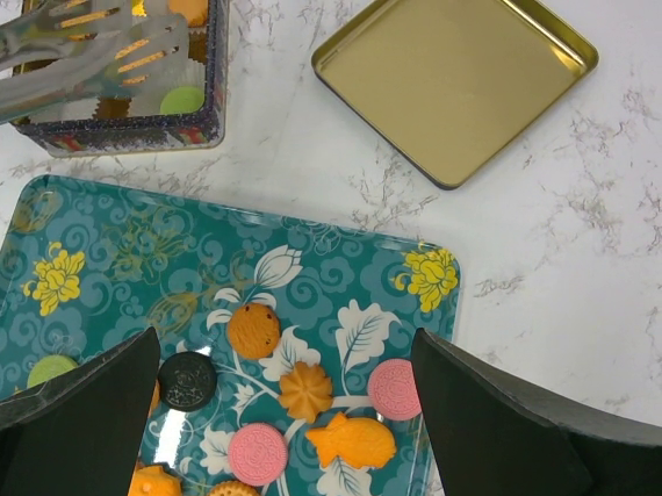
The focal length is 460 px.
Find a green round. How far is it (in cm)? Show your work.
Pixel: (51, 366)
Opposite edges: (30, 376), (70, 358)
Apparent size = sqrt((70 - 30)^2 + (376 - 358)^2) = 44 px
Actual size: about 3.7 cm
Distance = focal length * actual size / apparent size = 460 * 3.7 / 44 = 38.7 cm
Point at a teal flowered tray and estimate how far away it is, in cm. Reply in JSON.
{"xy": [102, 261], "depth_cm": 38.6}
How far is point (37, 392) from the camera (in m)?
0.096
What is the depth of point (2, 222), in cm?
41.0
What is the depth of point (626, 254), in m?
0.343
